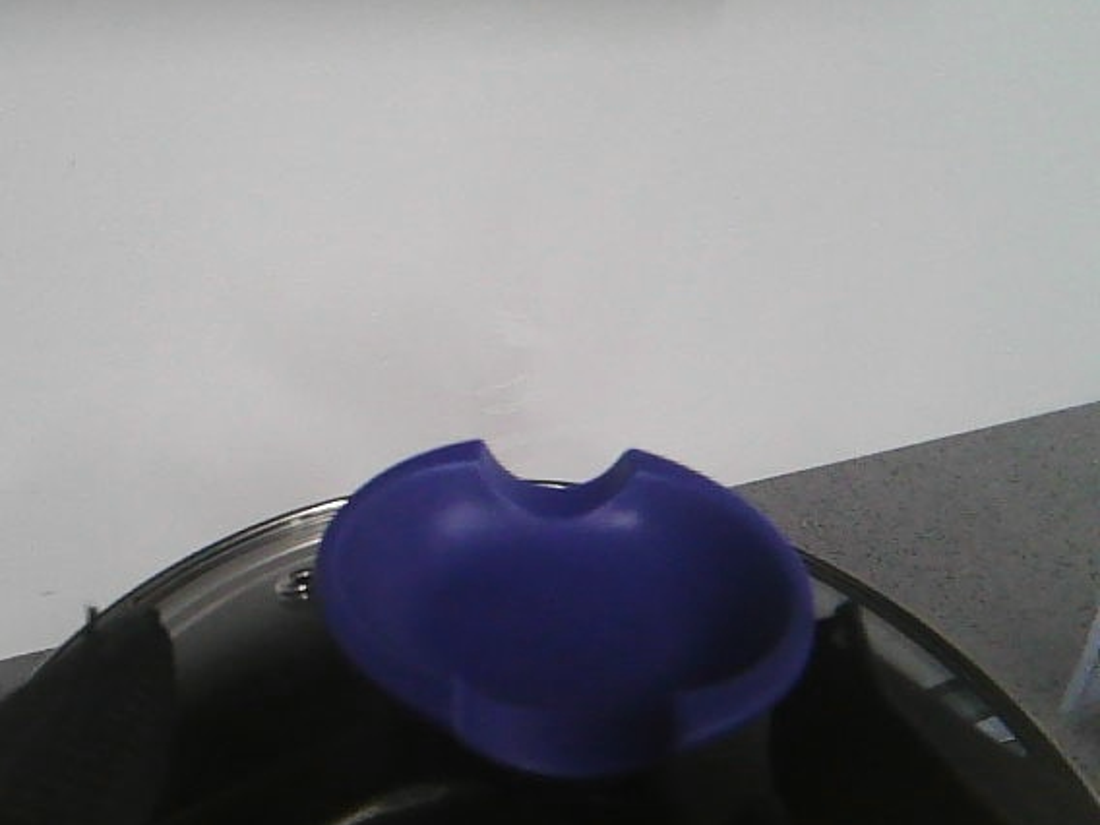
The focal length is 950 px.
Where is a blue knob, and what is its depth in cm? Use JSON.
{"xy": [589, 630], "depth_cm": 12.2}
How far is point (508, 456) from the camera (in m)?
0.44
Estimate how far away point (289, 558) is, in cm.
19.2
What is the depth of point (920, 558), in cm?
45.8
